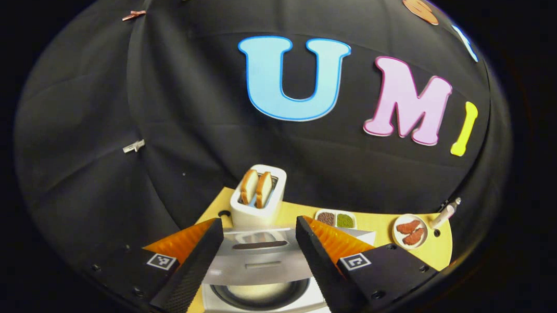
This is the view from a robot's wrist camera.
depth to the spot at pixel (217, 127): 55.7 centimeters
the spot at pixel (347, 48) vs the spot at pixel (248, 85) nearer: The spot at pixel (347, 48)
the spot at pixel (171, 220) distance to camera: 75.1 centimeters
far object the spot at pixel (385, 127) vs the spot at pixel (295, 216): The spot at pixel (295, 216)
